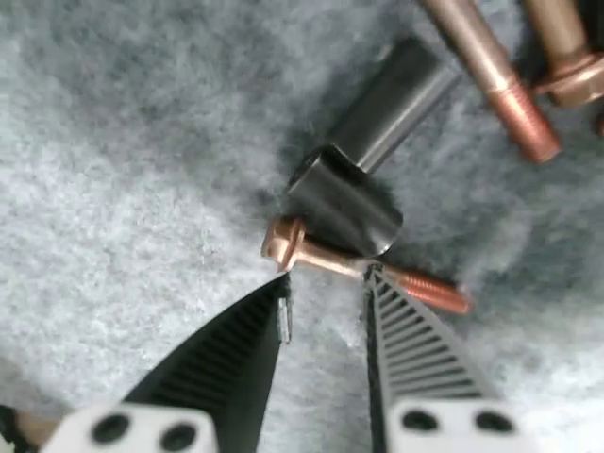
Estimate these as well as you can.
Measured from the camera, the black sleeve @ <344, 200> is 0.125 meters away.
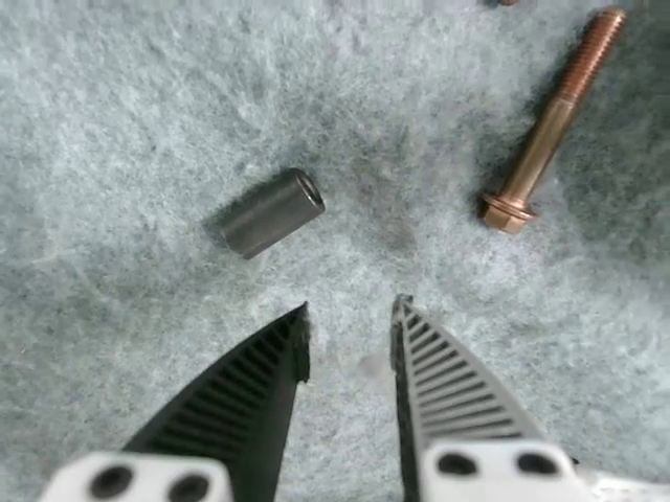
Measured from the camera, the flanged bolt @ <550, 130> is 0.155 meters away.
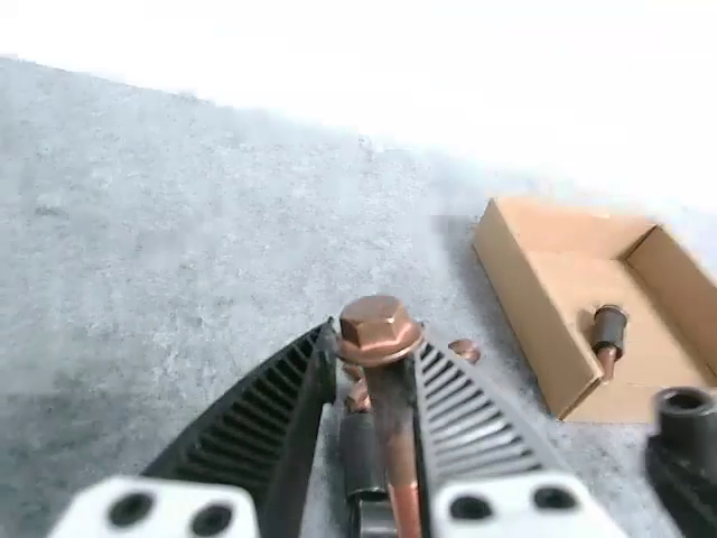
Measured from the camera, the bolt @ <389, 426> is 0.120 meters away.
